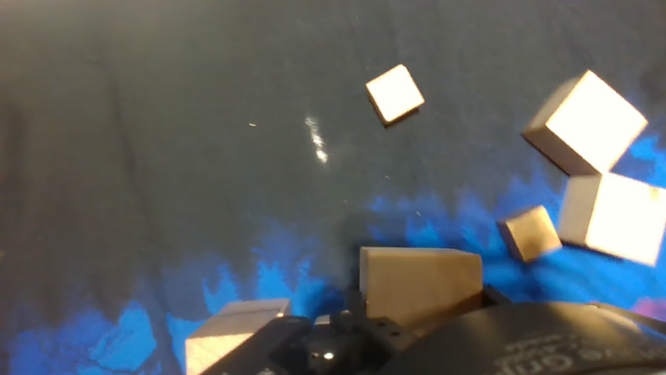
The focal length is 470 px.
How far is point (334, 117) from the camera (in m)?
0.37
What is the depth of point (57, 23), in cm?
37.3
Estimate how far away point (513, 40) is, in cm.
36.8
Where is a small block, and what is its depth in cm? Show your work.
Pixel: (528, 230)
Edges: (506, 245), (553, 224)
Size in the image = √((553 - 506)² + (245 - 224)²) = 51 px
True size ≈ 3.6 cm
Depth = focal length × true size / size in the image = 470 × 3.6 / 51 = 33.2 cm
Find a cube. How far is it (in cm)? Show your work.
Pixel: (393, 92)
Edges: (383, 74), (405, 113)
Size in the image = √((405 - 383)² + (113 - 74)²) = 45 px
True size ≈ 3.2 cm
Depth = focal length × true size / size in the image = 470 × 3.2 / 45 = 33.4 cm
